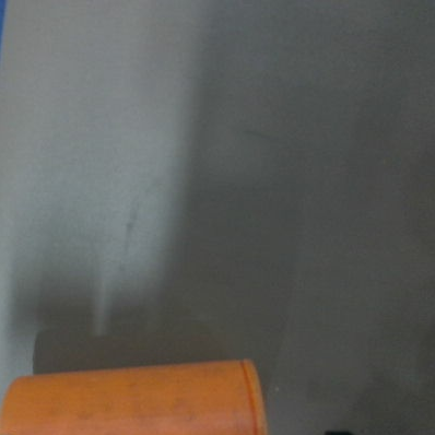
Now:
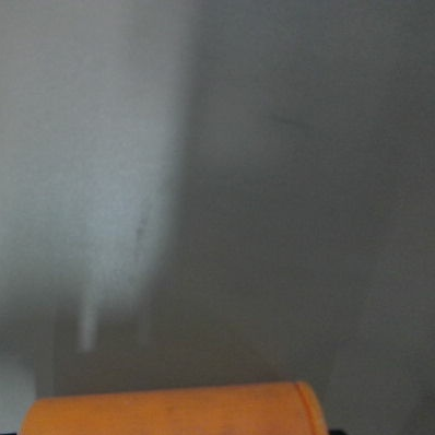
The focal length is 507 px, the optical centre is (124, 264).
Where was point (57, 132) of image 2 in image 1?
[60, 138]
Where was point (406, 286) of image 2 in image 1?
[358, 279]
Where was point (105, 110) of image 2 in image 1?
[103, 120]
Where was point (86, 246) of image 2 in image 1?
[83, 237]
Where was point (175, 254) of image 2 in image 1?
[160, 246]
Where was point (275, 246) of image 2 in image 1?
[247, 241]
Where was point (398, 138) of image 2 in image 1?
[352, 151]
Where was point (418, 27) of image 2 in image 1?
[369, 58]
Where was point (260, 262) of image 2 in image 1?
[233, 255]
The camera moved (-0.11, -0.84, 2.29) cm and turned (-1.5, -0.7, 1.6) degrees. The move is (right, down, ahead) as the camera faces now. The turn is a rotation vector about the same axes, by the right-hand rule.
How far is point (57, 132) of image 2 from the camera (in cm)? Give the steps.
In image 1: (60, 138)
Lens distortion: small
With the camera's turn undone = (60, 138) rotated by (1.5, 0.7, -1.6) degrees = (62, 126)
Disparity in y = 126 - 132 = -6 px, too small to triangulate
Depth ≈ 15.4 cm
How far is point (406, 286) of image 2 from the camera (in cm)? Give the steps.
In image 1: (358, 279)
Lens distortion: small
With the camera's turn undone = (358, 279) rotated by (1.5, 0.7, -1.6) degrees = (366, 259)
Disparity in x = 366 - 406 = -40 px
Pixels from centre = 366 - 124 = 242 px
Depth = (focal length · move right - pixels from centre · move ahead) / disparity = (507 · (-0.11) - 242 · 2.29) / (-40) = (-55.77 - 554.18) / (-40) = -609.95 / (-40) = 15.2 cm
